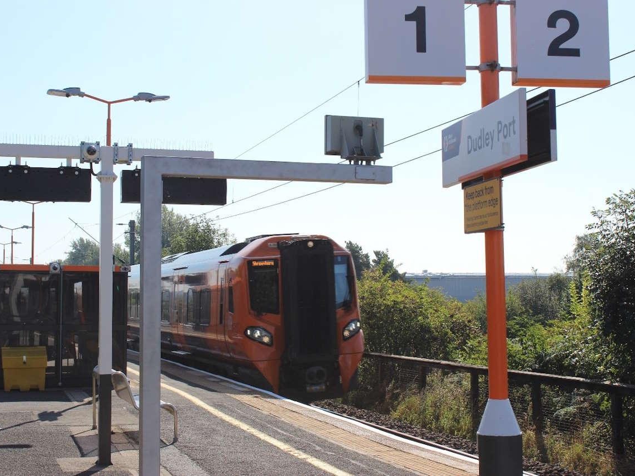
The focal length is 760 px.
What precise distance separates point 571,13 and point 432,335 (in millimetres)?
14005

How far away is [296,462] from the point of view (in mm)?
8435

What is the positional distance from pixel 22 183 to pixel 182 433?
373 centimetres

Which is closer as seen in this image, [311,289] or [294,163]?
[294,163]

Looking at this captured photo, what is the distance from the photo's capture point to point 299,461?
8.51 meters

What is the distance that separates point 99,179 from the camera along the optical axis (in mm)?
9091

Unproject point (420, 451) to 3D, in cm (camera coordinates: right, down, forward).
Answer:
(127, 264, 944)

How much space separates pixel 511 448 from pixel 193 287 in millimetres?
14992

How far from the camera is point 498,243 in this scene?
6337 millimetres

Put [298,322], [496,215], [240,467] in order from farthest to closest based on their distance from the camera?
[298,322] → [240,467] → [496,215]

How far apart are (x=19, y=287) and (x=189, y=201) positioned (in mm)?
7375

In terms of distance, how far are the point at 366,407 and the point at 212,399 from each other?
5718 mm

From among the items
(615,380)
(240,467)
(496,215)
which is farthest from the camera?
(615,380)

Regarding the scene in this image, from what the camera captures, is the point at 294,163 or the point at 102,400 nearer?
the point at 294,163

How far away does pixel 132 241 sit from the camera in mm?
46413

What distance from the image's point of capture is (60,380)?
13642 millimetres

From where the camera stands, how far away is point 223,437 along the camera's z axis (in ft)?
31.7

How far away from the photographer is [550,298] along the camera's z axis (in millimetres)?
62325

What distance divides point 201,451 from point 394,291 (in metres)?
12.6

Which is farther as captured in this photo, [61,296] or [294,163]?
[61,296]

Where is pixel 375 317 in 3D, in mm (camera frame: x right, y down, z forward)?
(1546, 2112, 20367)

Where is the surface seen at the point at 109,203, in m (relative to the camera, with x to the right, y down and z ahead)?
(-2.42, -0.40, 8.88)

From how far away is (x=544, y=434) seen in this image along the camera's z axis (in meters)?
11.6
